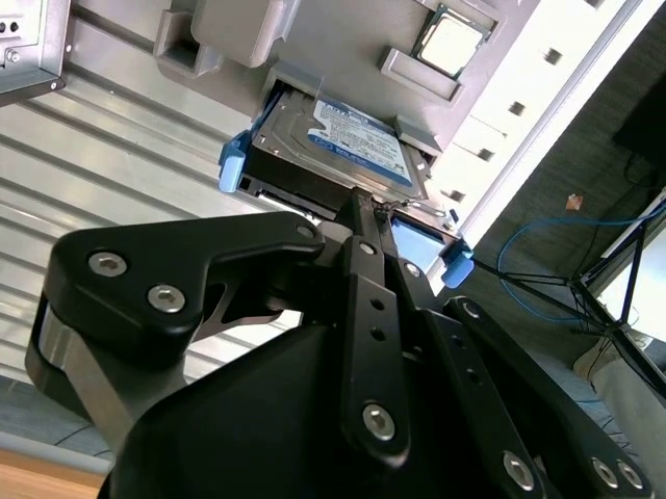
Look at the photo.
How far is pixel x=314, y=382 from where the picture was taken?
Options: 14.1 cm | 7.4 cm | 3.8 cm
7.4 cm

Need depth of pixel x=487, y=327 from the camera.
Options: 22.8 cm | 100.0 cm | 47.8 cm | 10.9 cm
10.9 cm

How do pixel x=501, y=103 and pixel x=63, y=251 compare, which is closer to the camera?
Options: pixel x=63, y=251 | pixel x=501, y=103
pixel x=63, y=251

Which is the more faraway one, pixel x=416, y=126 or pixel x=60, y=208?
Options: pixel x=416, y=126 | pixel x=60, y=208
pixel x=60, y=208

